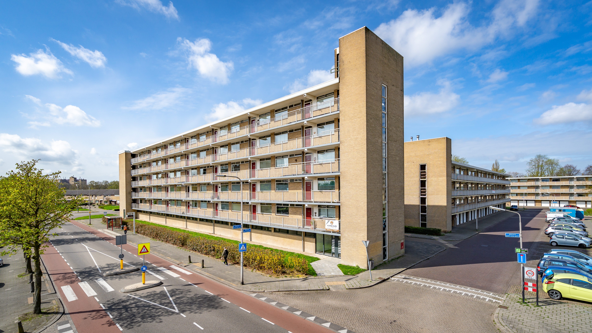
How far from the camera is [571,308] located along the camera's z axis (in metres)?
13.8

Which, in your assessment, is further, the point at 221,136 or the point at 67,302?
the point at 221,136

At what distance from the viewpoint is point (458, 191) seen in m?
41.4

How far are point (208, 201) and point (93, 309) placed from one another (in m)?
23.5

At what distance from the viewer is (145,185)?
5138cm

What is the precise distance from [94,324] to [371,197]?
1835cm

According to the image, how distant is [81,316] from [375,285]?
17034 millimetres

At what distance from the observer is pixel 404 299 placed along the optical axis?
15.1 m

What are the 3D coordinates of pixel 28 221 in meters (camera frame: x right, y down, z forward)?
(-15.35, 3.14, 15.12)

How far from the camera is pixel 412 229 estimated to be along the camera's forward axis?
3609cm

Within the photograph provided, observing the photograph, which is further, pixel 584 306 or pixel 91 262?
pixel 91 262

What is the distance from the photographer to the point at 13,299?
17391 millimetres

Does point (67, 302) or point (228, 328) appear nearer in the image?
point (228, 328)

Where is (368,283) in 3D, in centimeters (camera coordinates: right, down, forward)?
(482, 776, 1747)

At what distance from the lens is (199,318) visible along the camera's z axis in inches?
521

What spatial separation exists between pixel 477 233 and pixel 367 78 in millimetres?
30690

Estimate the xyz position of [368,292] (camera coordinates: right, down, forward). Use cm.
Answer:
(447, 776, 1617)

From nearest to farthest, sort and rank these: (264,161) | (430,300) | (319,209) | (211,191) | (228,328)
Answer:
(228,328)
(430,300)
(319,209)
(264,161)
(211,191)

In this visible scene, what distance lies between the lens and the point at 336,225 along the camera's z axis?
21547mm

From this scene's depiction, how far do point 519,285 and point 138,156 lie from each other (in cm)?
6467

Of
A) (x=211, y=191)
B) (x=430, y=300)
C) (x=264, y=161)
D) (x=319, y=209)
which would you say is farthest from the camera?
(x=211, y=191)

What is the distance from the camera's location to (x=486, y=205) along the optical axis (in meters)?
53.8

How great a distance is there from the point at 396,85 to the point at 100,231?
168 feet
